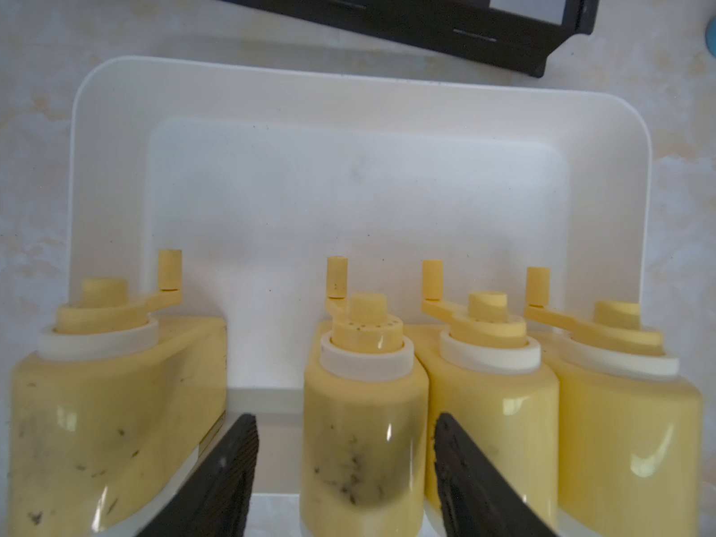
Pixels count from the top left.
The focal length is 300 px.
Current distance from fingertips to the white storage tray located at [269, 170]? 13.6 centimeters.
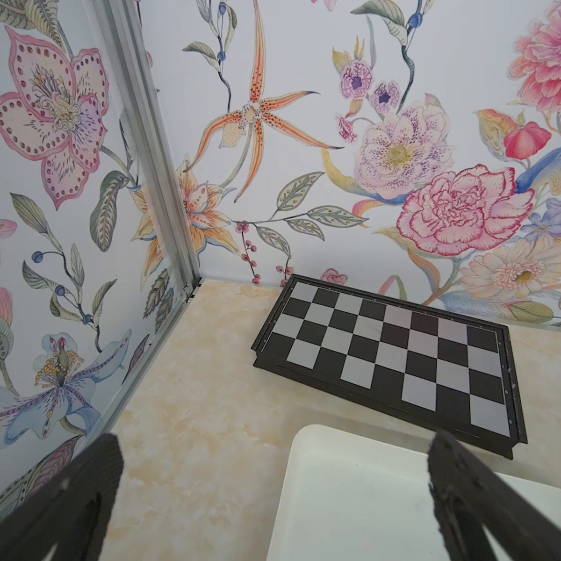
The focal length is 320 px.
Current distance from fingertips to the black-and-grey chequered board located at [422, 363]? 35.3 centimeters.
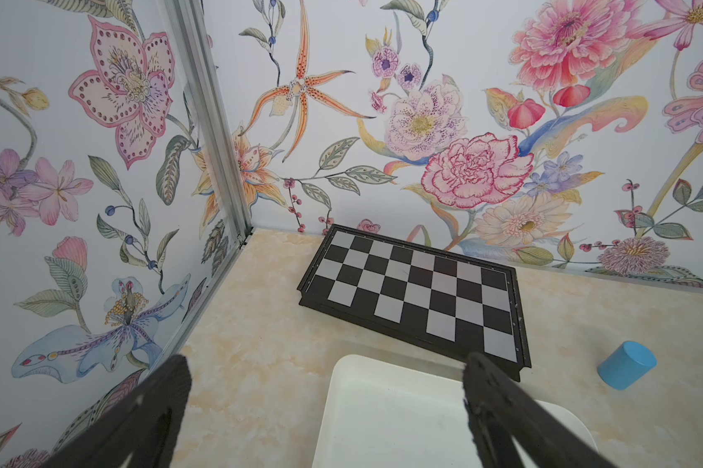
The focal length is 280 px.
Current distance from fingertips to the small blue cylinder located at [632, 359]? 43.0 centimeters.
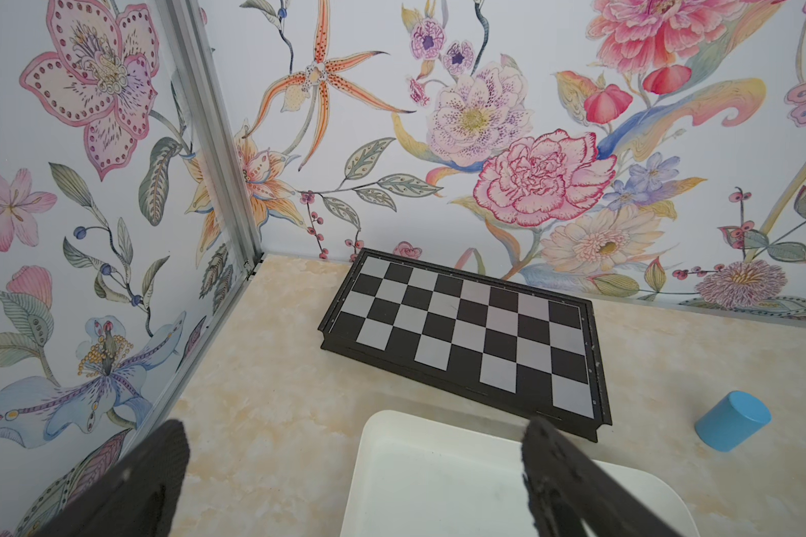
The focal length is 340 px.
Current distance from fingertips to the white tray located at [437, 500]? 28.8 centimeters.
